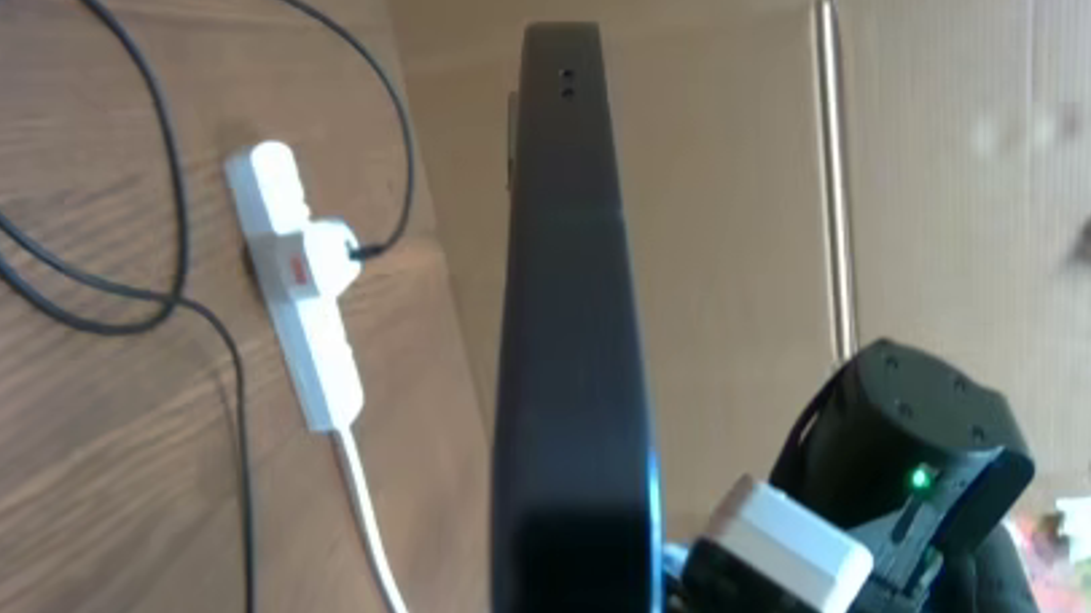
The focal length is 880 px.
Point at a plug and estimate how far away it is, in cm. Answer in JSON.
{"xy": [302, 248], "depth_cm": 58.3}
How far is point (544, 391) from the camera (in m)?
0.066
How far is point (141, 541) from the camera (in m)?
0.465
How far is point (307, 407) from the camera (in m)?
0.647
